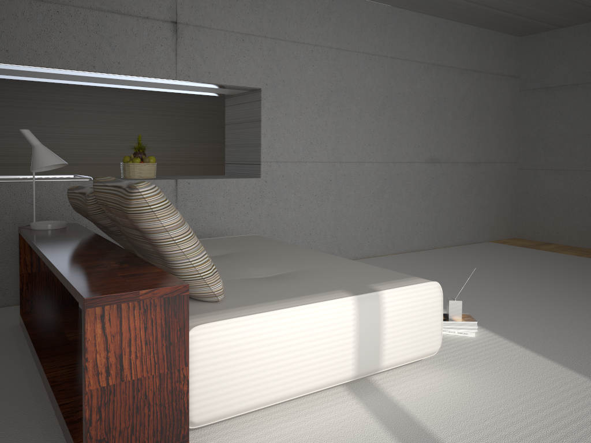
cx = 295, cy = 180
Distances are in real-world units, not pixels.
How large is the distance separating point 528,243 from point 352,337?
5834 mm

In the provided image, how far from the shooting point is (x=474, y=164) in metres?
7.42

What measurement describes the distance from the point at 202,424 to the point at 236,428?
20cm

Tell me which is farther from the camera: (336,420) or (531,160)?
(531,160)

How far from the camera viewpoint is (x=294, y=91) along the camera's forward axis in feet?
18.5

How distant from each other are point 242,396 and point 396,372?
1068 millimetres

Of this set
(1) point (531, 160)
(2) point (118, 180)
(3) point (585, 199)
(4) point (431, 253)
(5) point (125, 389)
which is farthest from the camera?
(1) point (531, 160)

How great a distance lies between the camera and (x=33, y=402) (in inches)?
99.8

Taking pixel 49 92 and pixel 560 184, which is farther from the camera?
pixel 49 92

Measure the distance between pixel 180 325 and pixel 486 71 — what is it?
6.70 meters

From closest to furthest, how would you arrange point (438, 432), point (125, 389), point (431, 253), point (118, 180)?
1. point (125, 389)
2. point (438, 432)
3. point (118, 180)
4. point (431, 253)

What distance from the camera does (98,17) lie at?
4.46 metres

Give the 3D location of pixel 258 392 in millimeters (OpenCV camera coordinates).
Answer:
(-167, 952, 2292)

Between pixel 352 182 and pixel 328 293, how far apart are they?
11.7ft

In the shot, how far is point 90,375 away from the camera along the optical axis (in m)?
1.86

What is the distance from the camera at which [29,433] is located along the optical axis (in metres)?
2.25

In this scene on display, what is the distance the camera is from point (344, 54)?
6.00 meters

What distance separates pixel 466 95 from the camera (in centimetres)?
726

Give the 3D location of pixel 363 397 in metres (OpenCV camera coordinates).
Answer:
(0.35, 1.11, 2.63)

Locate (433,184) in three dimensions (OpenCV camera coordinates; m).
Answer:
(1.87, 0.06, 6.95)

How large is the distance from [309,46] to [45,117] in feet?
15.3

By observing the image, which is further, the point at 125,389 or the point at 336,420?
the point at 336,420

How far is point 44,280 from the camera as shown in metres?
3.77
